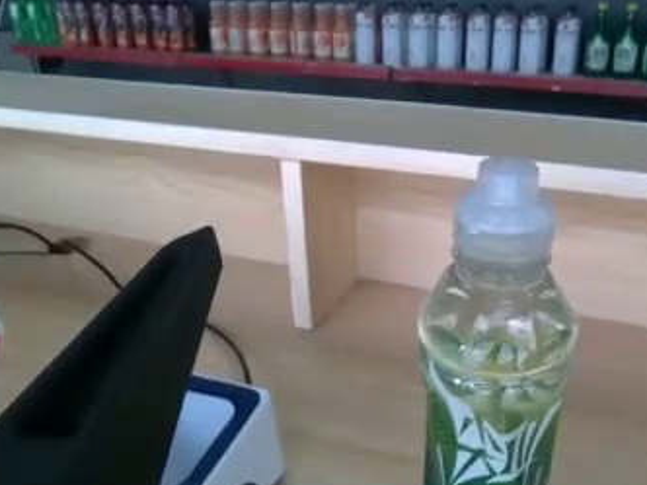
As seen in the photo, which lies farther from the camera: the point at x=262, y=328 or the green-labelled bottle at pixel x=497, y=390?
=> point at x=262, y=328
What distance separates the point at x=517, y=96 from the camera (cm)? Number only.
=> 183.6
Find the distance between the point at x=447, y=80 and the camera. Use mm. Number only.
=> 1853
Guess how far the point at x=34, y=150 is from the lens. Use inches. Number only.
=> 27.3
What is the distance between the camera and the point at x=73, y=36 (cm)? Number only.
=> 228.7
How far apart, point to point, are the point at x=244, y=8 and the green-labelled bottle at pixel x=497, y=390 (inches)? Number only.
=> 80.7
